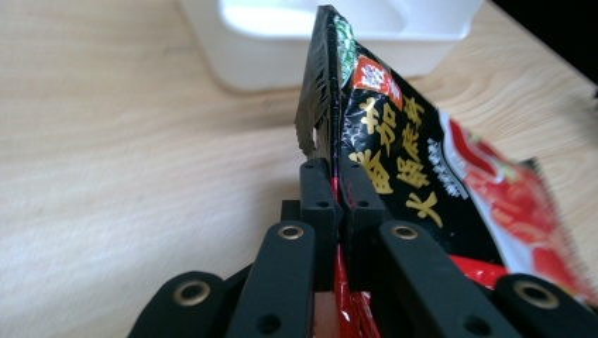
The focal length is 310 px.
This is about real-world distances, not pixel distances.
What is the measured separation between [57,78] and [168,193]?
0.094 meters

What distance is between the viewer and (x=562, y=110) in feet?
1.211

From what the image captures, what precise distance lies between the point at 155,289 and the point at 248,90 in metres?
0.125

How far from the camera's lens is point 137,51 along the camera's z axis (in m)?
0.198

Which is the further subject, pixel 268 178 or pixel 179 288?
pixel 268 178

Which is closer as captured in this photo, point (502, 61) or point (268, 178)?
point (268, 178)

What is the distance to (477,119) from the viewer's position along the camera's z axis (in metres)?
0.290

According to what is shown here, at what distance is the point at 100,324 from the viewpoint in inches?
4.47

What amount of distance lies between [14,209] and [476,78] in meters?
0.403

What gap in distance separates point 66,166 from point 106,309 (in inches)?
2.74

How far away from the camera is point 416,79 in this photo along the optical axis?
29.6 cm

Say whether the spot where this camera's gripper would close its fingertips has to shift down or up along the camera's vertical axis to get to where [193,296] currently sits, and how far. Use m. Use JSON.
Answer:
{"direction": "down", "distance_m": 0.018}

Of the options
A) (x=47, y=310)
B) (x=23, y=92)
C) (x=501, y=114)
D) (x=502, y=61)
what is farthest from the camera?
(x=502, y=61)

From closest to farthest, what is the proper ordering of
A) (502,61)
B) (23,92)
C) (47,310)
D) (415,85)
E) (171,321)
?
1. (171,321)
2. (47,310)
3. (23,92)
4. (415,85)
5. (502,61)

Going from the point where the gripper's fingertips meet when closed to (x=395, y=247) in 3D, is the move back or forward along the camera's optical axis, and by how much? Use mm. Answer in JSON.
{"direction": "back", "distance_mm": 46}

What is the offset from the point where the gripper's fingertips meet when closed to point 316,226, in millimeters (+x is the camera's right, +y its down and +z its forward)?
(-6, 8, -34)

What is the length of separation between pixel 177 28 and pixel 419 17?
0.749 feet

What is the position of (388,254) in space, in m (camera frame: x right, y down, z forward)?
(0.020, 0.019, 0.066)

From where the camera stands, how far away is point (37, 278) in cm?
11.5

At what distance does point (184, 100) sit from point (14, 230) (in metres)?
0.103

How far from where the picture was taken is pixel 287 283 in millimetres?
56

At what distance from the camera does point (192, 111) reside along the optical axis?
18.5 centimetres

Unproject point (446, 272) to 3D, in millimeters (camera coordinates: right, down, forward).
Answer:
(29, 20, 58)

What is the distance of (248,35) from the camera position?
15.8cm

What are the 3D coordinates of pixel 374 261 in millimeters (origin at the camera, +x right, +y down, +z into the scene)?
(19, 23, 77)

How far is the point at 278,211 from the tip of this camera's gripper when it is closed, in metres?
0.059
